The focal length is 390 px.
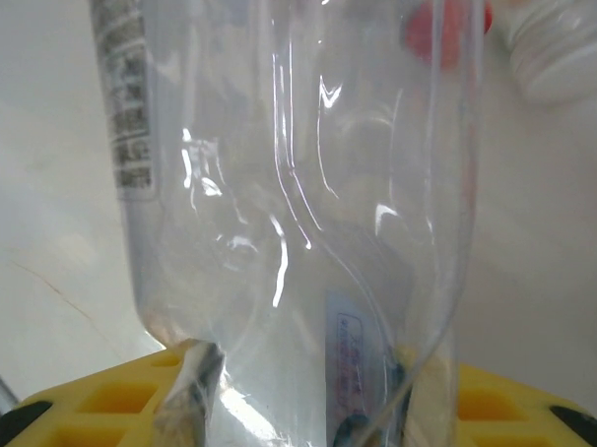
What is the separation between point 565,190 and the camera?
16.5cm

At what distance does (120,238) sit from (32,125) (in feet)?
0.33

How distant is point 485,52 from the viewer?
0.18m

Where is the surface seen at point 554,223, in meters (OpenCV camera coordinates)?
(0.107, 0.000, 0.163)

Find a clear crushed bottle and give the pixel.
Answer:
[295, 185]

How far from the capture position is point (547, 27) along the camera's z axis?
0.14m

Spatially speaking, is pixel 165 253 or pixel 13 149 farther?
pixel 13 149

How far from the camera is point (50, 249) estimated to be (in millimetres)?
210

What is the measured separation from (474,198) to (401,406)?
0.12 m

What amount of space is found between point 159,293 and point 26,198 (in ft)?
0.40

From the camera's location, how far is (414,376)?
0.243ft

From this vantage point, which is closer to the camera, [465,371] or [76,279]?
[465,371]

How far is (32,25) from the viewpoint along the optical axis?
0.25 metres

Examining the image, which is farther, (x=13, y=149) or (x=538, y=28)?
(x=13, y=149)

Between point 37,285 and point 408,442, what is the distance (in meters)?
0.21

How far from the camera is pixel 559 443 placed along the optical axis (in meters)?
0.06

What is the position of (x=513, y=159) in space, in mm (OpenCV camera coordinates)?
(95, -29, 172)

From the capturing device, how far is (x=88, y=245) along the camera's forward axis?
0.675 ft
